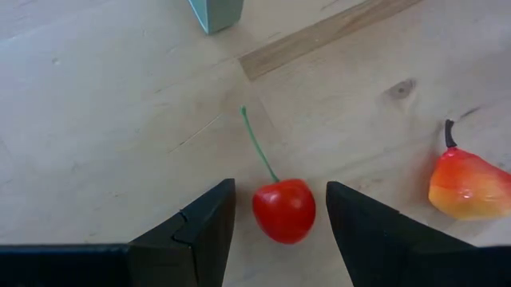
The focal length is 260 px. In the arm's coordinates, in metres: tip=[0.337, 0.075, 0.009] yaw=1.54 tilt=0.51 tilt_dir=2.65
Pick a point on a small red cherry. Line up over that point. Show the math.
Small red cherry: pixel (284, 209)
Going straight down, the gripper lands at: (281, 190)
Gap right in the image ≈ -0.004 m
Gap up in the image ≈ -0.006 m
Image right, in the arm's axes = (cos(yaw), sin(yaw)) = (cos(1.54), sin(1.54)) = (0.031, 1.000)
Image up, in the arm's axes = (-sin(yaw), cos(yaw)) = (-1.000, 0.031)
Move = gap right * image right + gap up * image up = -0.004 * (0.031, 1.000) + (-0.006) * (-1.000, 0.031) = (0.006, -0.004) m
New position = tip + move = (0.337, 0.075) + (0.006, -0.004) = (0.343, 0.071) m
Distance to move = sqrt(0.006^2 + (-0.004)^2) = 0.007 m
Already lined up (within 0.02 m)? 0.007 < 0.02, so yes
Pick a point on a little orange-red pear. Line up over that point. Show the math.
Little orange-red pear: pixel (469, 185)
Going straight down, the gripper lands at: (281, 190)
Gap right in the image ≈ 0.074 m
Gap up in the image ≈ 0.002 m
Image right, in the arm's axes = (cos(yaw), sin(yaw)) = (cos(1.54), sin(1.54)) = (0.031, 1.000)
Image up, in the arm's axes = (-sin(yaw), cos(yaw)) = (-1.000, 0.031)
Move = gap right * image right + gap up * image up = 0.074 * (0.031, 1.000) + 0.002 * (-1.000, 0.031) = (0.000, 0.074) m
New position = tip + move = (0.337, 0.075) + (0.000, 0.074) = (0.337, 0.149) m
Distance to move = sqrt(0.000^2 + 0.074^2) = 0.074 m
Already lined up (within 0.02 m)? 0.074 >= 0.02, so no
